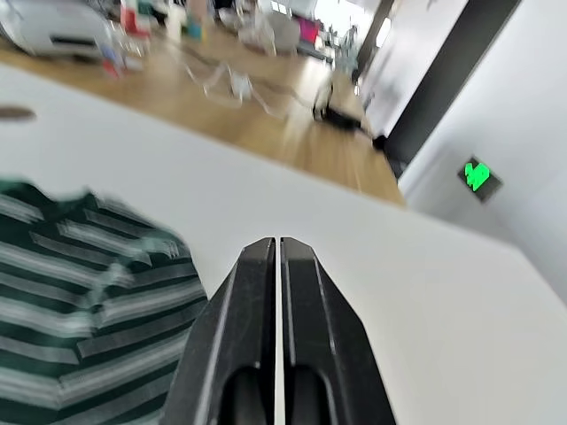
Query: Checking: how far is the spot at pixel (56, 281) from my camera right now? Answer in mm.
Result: 184 millimetres.
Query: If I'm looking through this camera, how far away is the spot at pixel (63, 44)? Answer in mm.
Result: 450 millimetres.
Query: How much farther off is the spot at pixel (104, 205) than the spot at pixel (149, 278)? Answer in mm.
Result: 38 millimetres.
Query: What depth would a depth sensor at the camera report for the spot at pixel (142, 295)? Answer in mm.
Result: 194 millimetres.
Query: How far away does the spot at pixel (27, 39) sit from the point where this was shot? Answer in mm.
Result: 418 millimetres.
